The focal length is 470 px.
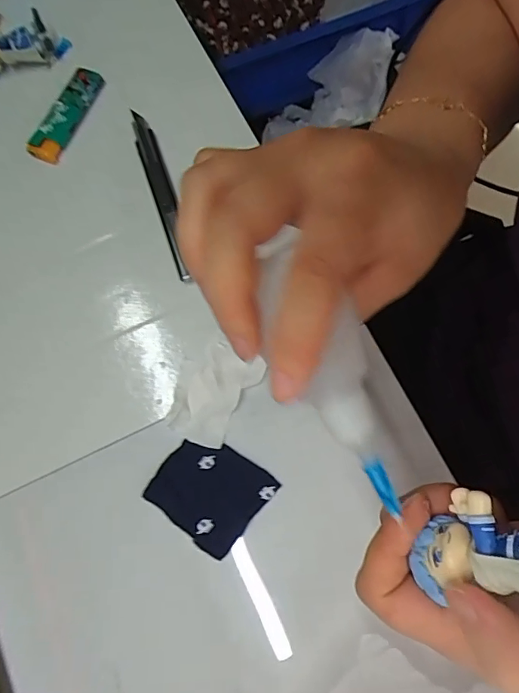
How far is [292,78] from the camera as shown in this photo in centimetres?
78.0

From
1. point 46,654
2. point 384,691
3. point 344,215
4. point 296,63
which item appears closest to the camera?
point 344,215

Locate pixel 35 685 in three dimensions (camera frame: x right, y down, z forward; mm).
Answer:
(-159, 240, 336)

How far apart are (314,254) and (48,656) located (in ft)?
1.233

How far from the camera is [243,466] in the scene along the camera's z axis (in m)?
0.283

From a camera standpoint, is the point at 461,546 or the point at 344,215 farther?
the point at 461,546

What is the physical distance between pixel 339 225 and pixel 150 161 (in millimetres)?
244

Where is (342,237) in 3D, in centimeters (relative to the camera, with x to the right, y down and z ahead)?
(2.3, -3.1, 13.3)

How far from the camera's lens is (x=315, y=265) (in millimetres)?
134

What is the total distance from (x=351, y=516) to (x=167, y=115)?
1.588 feet

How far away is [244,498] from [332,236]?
0.624 ft

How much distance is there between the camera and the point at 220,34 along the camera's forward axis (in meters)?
0.876

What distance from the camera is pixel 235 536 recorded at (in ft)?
0.890

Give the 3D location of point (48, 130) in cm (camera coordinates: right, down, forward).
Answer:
(-15.2, -15.6, 34.1)

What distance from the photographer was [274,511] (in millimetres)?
275

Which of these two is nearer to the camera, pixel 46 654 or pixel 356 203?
pixel 356 203

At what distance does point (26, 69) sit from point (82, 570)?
397 millimetres

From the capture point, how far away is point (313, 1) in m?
0.849

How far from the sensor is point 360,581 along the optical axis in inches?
6.79

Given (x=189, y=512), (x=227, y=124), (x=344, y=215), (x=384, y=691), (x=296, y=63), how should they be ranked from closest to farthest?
(x=344, y=215) < (x=384, y=691) < (x=189, y=512) < (x=227, y=124) < (x=296, y=63)

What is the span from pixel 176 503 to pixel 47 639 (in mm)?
186

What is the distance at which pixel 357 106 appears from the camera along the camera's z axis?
816 millimetres
